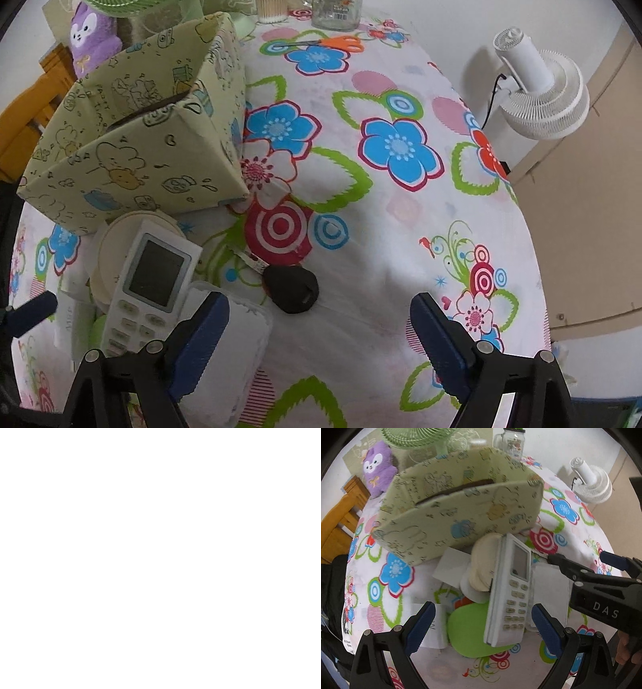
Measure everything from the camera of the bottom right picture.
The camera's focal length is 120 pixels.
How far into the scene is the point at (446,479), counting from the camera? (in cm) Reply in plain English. From the lens, the point at (446,479) is about 18.8 cm away.
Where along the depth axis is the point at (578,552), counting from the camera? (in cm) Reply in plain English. The camera sees the point at (578,552) at a depth of 18.3 cm.
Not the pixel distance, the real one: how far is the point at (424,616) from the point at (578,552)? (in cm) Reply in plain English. The point at (424,616) and the point at (578,552) sit about 25.9 cm from each other.
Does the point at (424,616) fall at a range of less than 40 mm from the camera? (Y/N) N
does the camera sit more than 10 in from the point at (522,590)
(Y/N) N
